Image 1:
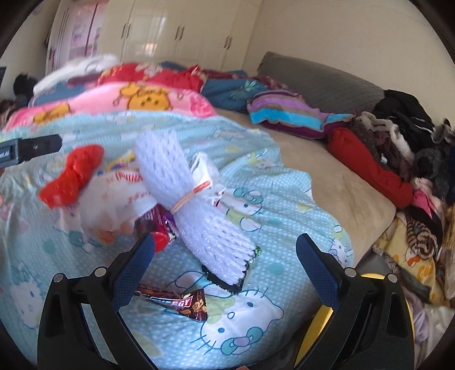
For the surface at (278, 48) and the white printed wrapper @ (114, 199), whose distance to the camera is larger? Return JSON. {"result": "surface at (278, 48)"}
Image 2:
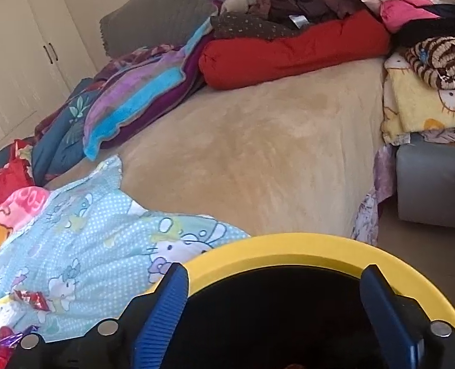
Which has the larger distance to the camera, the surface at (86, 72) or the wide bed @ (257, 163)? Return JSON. {"result": "surface at (86, 72)"}
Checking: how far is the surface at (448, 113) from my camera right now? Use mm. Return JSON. {"result_mm": 476}
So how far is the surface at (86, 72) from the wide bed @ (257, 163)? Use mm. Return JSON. {"result_mm": 3075}
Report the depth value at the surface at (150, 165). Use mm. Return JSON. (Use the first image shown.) {"result_mm": 139}
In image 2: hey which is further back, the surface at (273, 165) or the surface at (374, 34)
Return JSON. {"result": "surface at (374, 34)"}
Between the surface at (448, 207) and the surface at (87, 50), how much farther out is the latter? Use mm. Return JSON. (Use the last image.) {"result_mm": 2159}
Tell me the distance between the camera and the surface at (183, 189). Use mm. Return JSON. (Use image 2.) {"result_mm": 425}
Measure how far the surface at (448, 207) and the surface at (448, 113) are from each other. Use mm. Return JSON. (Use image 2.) {"result_mm": 227}
